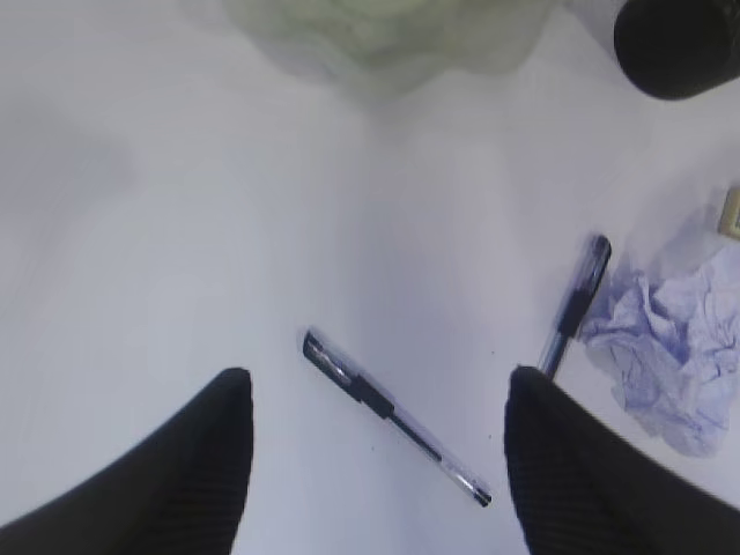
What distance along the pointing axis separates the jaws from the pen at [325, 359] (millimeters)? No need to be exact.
186

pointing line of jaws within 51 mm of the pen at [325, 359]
No.

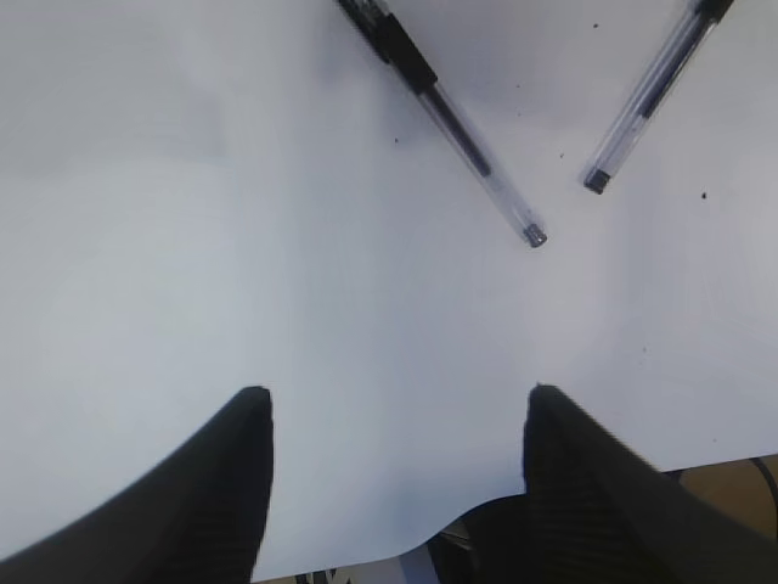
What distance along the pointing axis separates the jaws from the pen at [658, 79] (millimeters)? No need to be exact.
167

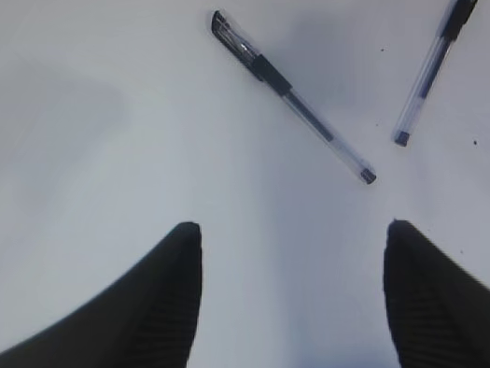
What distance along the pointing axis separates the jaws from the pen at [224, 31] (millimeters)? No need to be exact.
201

